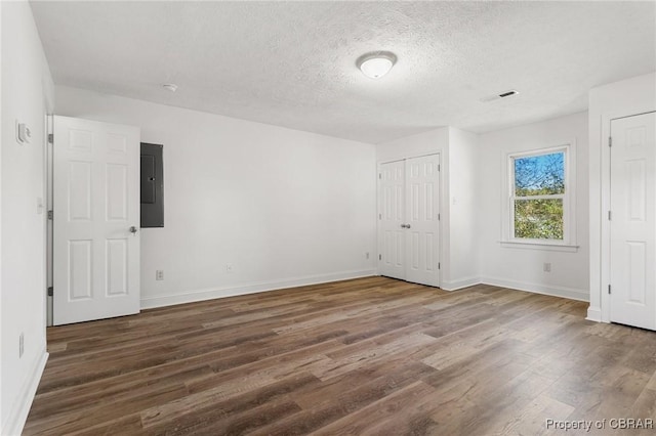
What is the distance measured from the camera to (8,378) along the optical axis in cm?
162

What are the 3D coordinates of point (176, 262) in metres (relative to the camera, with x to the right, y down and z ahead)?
(-1.96, 0.58, 4.15)

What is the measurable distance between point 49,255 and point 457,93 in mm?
4722

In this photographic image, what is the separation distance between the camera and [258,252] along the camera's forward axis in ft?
15.9

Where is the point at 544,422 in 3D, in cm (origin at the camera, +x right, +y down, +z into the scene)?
(118, 112, 174)

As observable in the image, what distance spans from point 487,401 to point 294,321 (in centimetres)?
199

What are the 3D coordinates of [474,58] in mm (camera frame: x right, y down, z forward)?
(1312, -1431, 2871)

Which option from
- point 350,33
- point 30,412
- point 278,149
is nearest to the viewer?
point 30,412

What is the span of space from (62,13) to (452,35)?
2854 mm

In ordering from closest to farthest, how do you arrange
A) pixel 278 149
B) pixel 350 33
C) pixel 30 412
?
pixel 30 412 < pixel 350 33 < pixel 278 149

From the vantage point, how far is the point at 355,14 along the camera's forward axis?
225cm

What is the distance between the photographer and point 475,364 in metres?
2.42

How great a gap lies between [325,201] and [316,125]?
1.31m

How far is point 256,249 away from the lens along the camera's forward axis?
483cm

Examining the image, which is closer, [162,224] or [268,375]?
[268,375]

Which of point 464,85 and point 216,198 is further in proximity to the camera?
point 216,198

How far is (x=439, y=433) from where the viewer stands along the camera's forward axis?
165cm

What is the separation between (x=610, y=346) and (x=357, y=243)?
12.6ft

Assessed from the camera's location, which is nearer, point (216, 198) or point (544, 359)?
point (544, 359)

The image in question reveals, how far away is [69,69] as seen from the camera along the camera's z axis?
3.07 meters

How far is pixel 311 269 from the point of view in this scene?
5.42 m

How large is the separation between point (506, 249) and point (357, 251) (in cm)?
249

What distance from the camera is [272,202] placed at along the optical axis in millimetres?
4992
